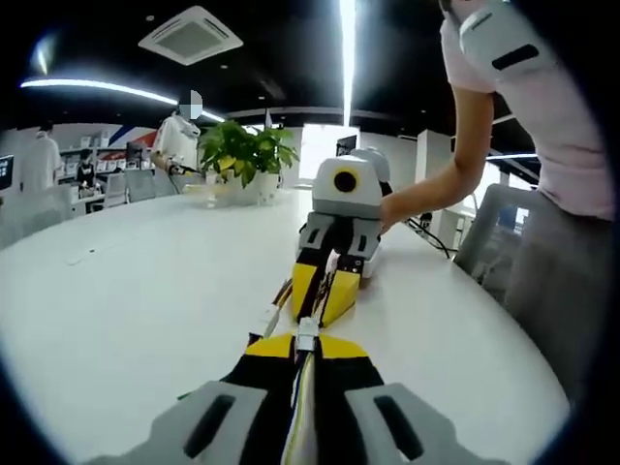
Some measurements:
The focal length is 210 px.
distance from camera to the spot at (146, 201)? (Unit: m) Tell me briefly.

0.758 m.

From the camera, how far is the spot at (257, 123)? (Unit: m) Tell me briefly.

I'd say 4.778 m.

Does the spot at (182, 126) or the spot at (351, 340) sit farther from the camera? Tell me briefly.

The farther one is the spot at (182, 126).

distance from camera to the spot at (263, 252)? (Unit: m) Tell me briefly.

Looks like 0.283 m.

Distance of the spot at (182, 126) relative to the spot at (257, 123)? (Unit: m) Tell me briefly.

Roughly 4.408 m.

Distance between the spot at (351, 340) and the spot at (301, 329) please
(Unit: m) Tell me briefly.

They're about 0.037 m apart.

